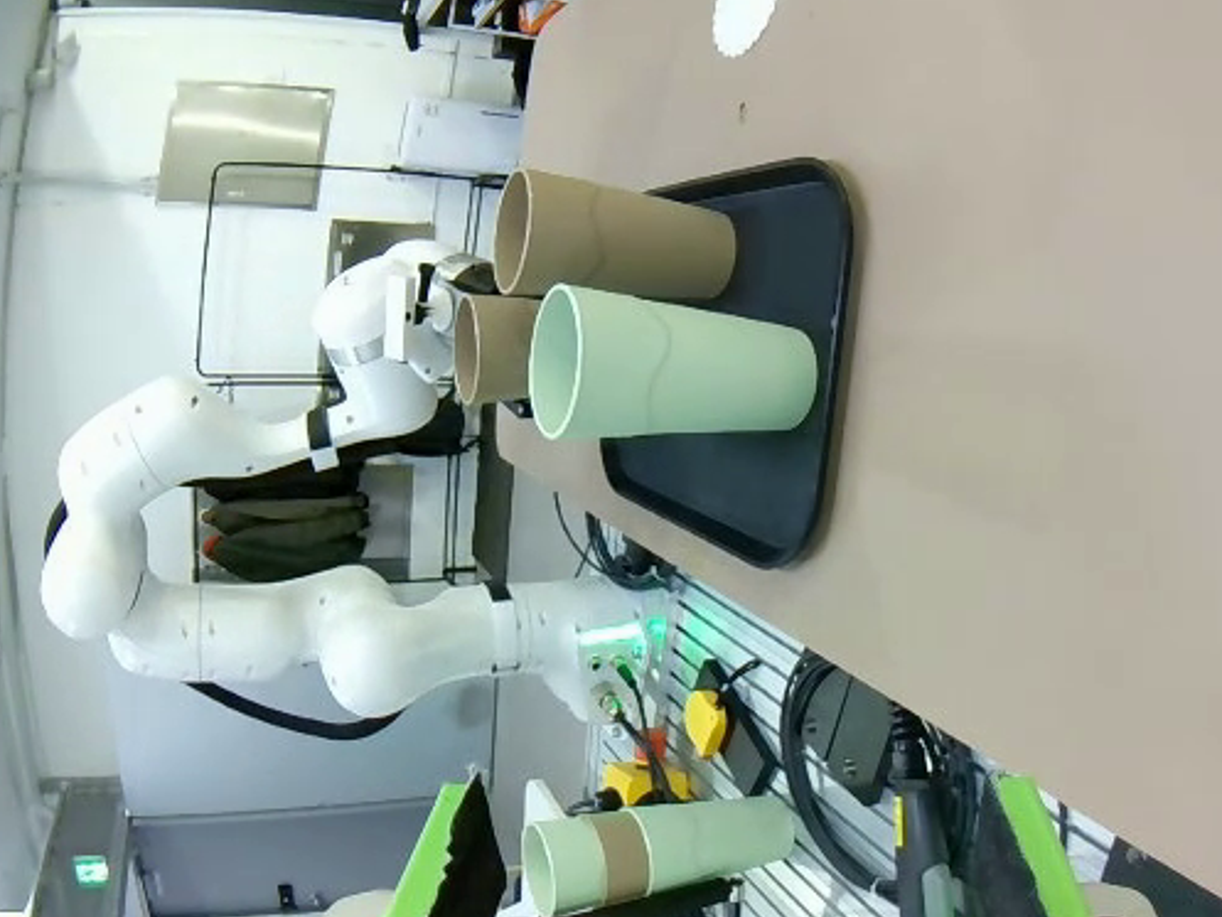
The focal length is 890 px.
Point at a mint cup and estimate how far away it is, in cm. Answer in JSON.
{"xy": [625, 365], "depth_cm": 46.0}
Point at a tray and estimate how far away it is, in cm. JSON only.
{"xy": [746, 492], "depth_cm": 61.1}
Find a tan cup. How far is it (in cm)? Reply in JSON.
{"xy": [566, 229], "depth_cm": 54.1}
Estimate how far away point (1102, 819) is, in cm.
35.8
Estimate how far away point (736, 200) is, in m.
0.607
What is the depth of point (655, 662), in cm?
104.2
